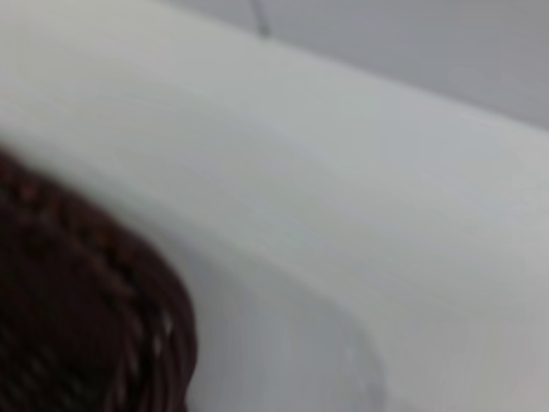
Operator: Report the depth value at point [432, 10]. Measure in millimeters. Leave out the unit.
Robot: 317
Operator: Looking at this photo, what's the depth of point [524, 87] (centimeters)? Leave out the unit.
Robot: 32.0
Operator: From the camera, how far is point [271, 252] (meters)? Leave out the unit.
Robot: 0.334
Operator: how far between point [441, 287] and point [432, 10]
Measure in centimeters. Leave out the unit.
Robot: 11.3
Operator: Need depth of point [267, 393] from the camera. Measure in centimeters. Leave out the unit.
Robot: 29.5
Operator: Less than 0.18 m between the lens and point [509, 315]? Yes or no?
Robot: no
